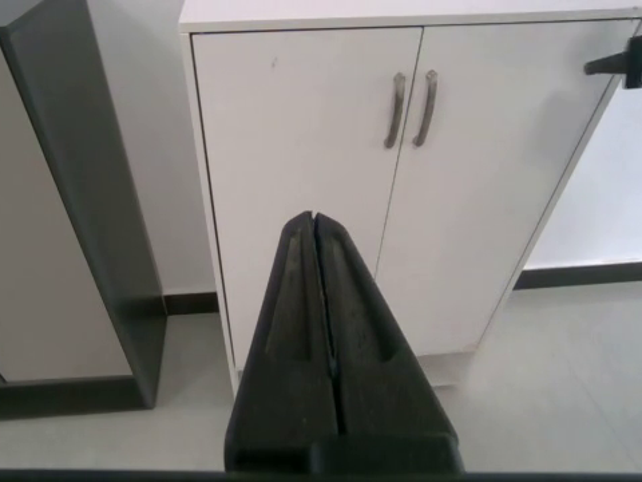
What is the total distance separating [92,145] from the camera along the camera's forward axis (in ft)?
1.590

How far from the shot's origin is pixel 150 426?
0.670m

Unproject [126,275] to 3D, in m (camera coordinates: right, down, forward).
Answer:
(-0.273, 0.048, 0.589)

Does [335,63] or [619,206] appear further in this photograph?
[619,206]

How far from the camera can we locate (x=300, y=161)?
0.433m

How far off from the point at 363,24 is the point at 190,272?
555 millimetres

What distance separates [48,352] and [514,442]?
712 millimetres

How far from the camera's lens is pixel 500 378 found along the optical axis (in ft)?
2.601

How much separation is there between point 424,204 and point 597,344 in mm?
585

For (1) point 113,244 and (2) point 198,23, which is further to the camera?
(1) point 113,244

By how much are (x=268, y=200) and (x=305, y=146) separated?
71 mm

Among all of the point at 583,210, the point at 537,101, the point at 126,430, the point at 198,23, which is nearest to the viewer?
the point at 198,23

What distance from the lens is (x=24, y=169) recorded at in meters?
0.385

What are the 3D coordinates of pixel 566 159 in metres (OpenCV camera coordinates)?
(0.260, -0.086, 0.493)

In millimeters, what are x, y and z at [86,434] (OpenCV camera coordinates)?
(-370, 306, 651)

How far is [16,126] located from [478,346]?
2.178 ft

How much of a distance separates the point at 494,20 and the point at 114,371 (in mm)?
619

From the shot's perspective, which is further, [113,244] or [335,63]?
[113,244]

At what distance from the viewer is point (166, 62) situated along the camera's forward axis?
1.791ft

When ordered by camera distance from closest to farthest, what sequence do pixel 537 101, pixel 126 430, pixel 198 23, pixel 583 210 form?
pixel 198 23 < pixel 537 101 < pixel 126 430 < pixel 583 210

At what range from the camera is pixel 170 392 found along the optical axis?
2.338 feet

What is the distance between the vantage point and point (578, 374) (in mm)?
814

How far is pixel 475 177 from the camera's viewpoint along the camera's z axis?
0.488m
